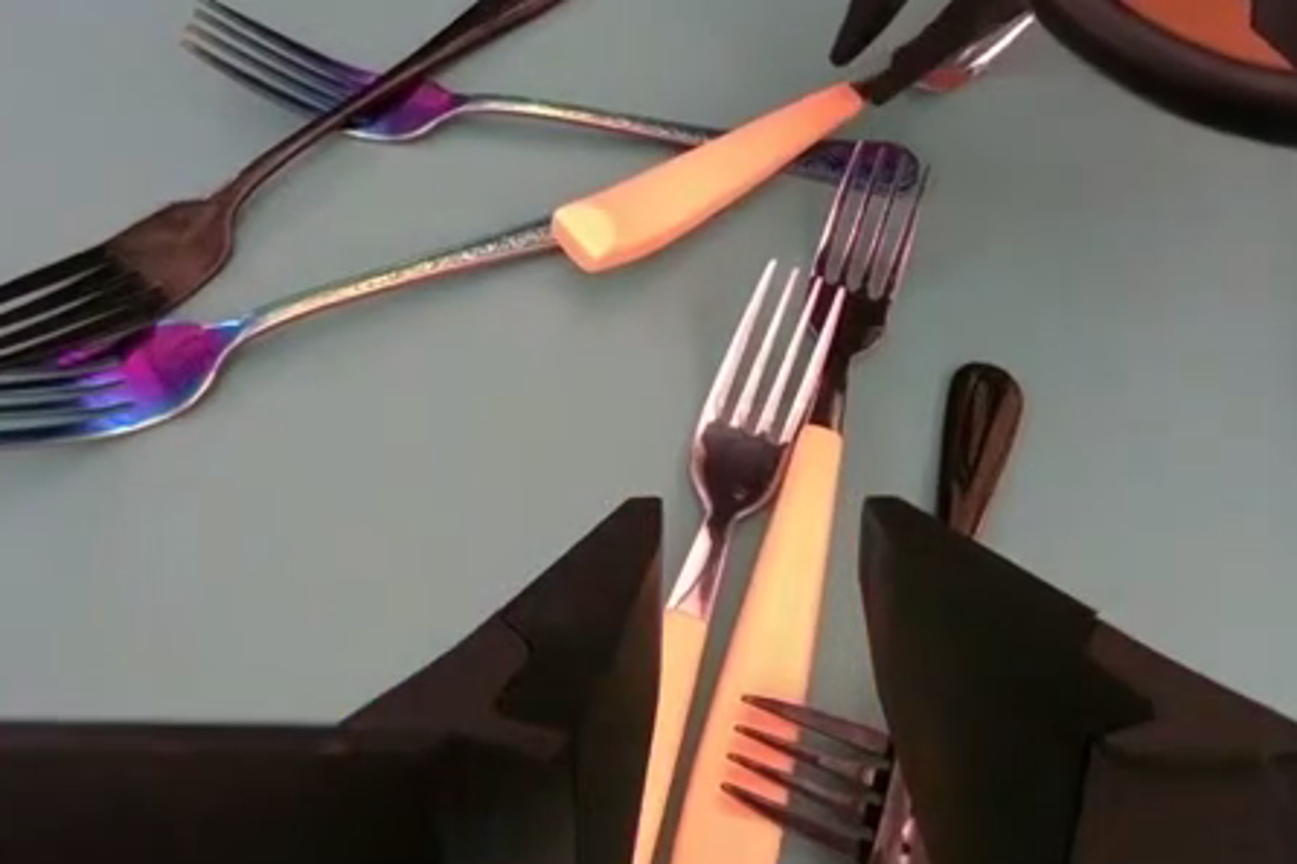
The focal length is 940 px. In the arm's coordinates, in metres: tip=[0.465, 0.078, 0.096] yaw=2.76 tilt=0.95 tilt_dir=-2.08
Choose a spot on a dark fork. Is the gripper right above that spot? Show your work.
Dark fork: at (117, 286)
Going straight down, the gripper lands at: (638, 730)
Gap right in the image ≈ -0.123 m
Gap up in the image ≈ 0.090 m
Image right, in the arm's axes = (cos(yaw), sin(yaw)) = (cos(2.76), sin(2.76)) = (-0.928, 0.372)
Image up, in the arm's axes = (-sin(yaw), cos(yaw)) = (-0.372, -0.928)
Move = gap right × image right + gap up × image up = -0.123 × (-0.928, 0.372) + 0.090 × (-0.372, -0.928) = (0.081, -0.129) m
Target = tip + move = (0.465, 0.078) + (0.081, -0.129) = (0.546, -0.051) m
Distance to move = √(0.081² + (-0.129)²) = 0.152 m
Lined up (within 0.02 m)? 0.152 ≥ 0.02, so no
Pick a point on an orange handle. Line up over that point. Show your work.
Orange handle: at (620, 225)
Going straight down, the gripper lands at: (638, 730)
Gap right in the image ≈ -0.009 m
Gap up in the image ≈ 0.117 m
Image right, in the arm's axes = (cos(yaw), sin(yaw)) = (cos(2.76), sin(2.76)) = (-0.928, 0.372)
Image up, in the arm's axes = (-sin(yaw), cos(yaw)) = (-0.372, -0.928)
Move = gap right × image right + gap up × image up = -0.009 × (-0.928, 0.372) + 0.117 × (-0.372, -0.928) = (-0.035, -0.112) m
Target = tip + move = (0.465, 0.078) + (-0.035, -0.112) = (0.430, -0.034) m
Distance to move = √((-0.035)² + (-0.112)²) = 0.117 m
Already lined up (within 0.02 m)? 0.117 ≥ 0.02, so no
